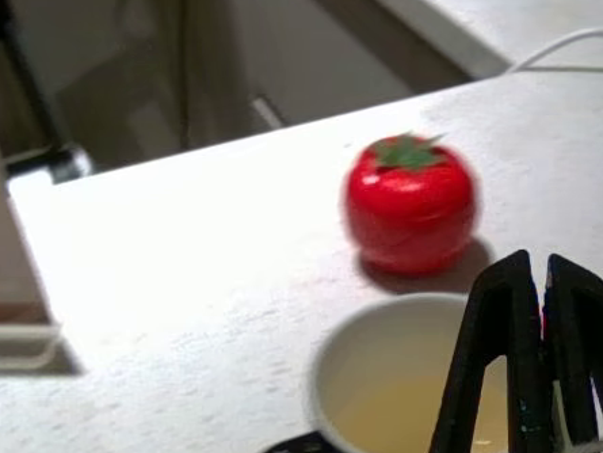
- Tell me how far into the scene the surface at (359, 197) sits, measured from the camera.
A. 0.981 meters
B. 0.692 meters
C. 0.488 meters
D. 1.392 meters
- C
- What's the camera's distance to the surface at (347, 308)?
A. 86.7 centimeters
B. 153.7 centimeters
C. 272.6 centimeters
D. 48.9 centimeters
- D
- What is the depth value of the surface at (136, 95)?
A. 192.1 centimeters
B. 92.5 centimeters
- A
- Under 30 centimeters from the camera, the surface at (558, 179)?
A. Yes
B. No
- B
